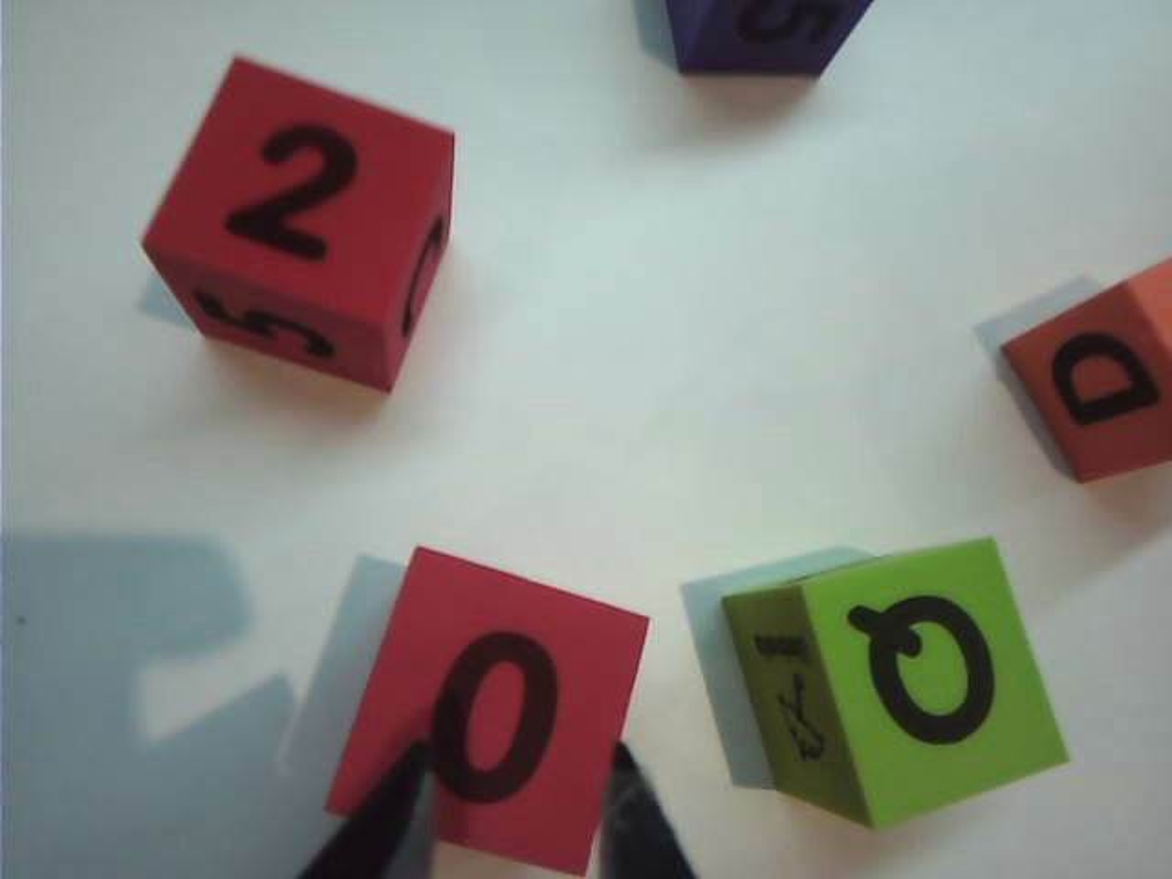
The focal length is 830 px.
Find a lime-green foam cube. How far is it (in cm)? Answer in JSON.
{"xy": [898, 691], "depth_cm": 17.8}
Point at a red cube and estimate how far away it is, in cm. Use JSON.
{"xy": [295, 237], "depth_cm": 17.5}
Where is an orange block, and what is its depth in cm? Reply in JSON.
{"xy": [1092, 367], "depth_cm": 23.9}
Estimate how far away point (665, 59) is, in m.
0.268
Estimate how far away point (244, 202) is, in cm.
17.5
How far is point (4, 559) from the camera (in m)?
0.193
